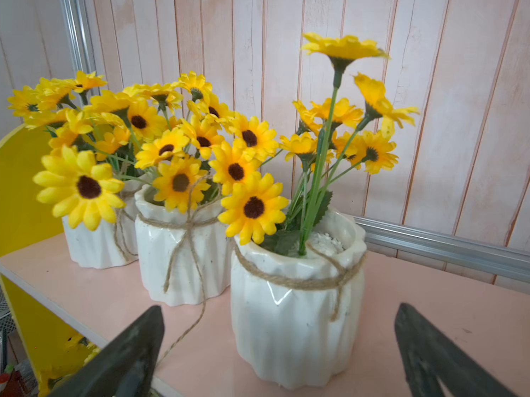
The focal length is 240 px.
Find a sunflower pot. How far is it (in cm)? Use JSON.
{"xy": [293, 326], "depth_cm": 12.7}
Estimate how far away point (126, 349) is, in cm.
7.2
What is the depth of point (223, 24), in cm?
46.2
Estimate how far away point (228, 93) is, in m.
0.495
